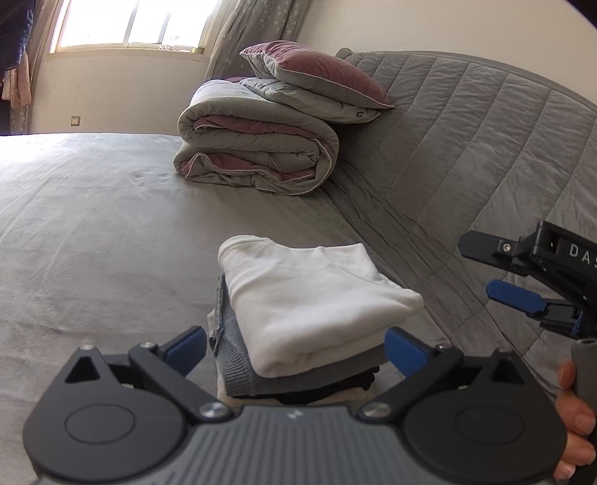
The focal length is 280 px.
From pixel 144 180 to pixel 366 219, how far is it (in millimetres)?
651

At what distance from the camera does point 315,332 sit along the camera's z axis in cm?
22.7

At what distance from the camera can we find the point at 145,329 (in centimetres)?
34.4

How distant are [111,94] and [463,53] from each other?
229.3cm

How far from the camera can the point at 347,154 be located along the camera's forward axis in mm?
924

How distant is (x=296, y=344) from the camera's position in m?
0.220

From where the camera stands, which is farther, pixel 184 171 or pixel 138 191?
pixel 184 171

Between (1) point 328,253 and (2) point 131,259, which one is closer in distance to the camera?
(1) point 328,253

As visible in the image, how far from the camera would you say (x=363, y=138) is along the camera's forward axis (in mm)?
871

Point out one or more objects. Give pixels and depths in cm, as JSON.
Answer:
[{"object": "quilted grey headboard", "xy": [466, 131], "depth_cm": 56.1}, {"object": "grey bed sheet", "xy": [93, 231], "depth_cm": 46.1}, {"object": "white folded garment", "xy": [313, 299], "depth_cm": 27.0}]

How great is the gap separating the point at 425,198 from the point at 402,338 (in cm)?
63.2

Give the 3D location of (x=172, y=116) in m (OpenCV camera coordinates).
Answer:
(-0.970, -1.166, 1.850)

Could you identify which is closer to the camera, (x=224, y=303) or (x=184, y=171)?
(x=224, y=303)

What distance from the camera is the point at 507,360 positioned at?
7.3 centimetres

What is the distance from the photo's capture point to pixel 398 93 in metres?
0.782

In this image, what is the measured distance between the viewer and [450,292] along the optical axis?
1.754 feet

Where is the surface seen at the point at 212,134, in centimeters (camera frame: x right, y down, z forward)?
(-23.3, -36.7, 71.4)

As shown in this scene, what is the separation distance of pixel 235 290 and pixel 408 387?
21.4 cm
